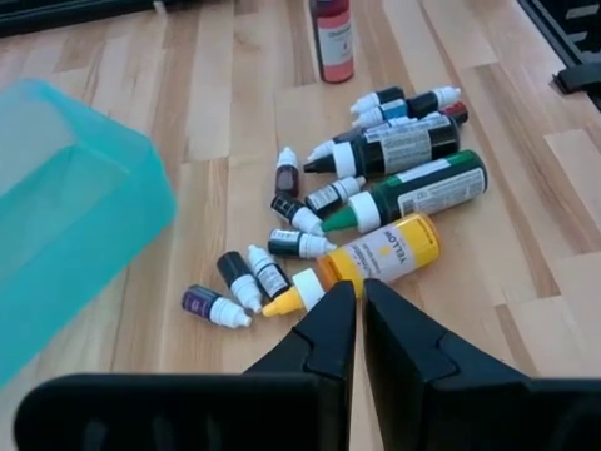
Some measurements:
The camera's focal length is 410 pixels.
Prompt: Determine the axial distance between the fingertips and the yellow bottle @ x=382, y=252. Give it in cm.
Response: 13.6cm

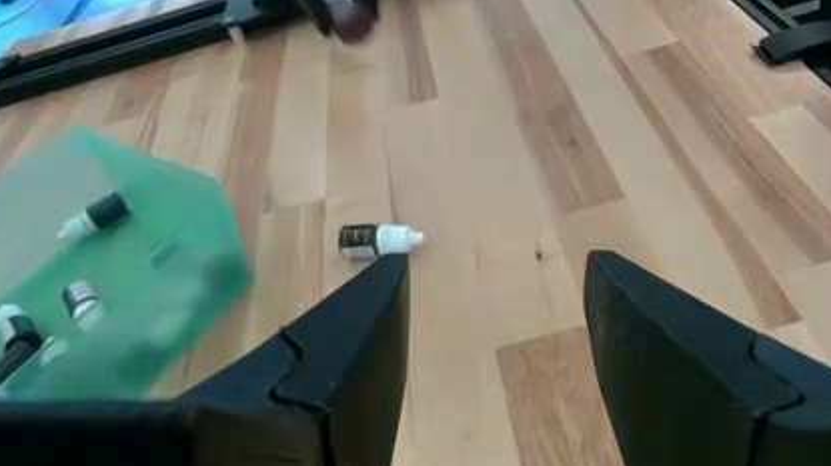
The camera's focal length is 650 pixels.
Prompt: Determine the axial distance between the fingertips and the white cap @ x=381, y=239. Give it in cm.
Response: 23.5cm

